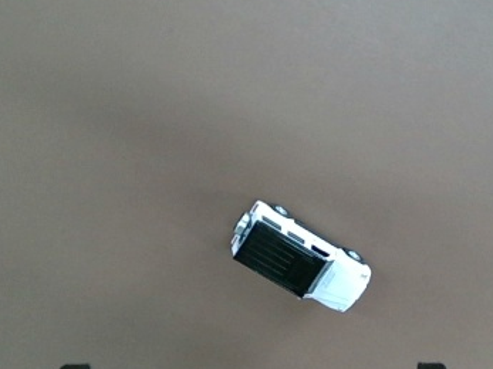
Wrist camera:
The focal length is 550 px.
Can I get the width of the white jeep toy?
5.4 cm
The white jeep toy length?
12.7 cm
